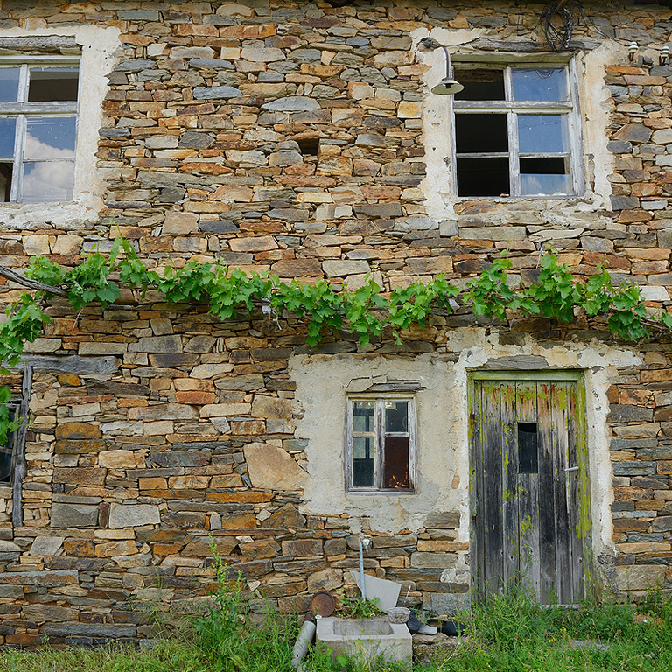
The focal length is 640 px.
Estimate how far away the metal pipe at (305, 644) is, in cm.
411.7
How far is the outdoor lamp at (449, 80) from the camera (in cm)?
468.8
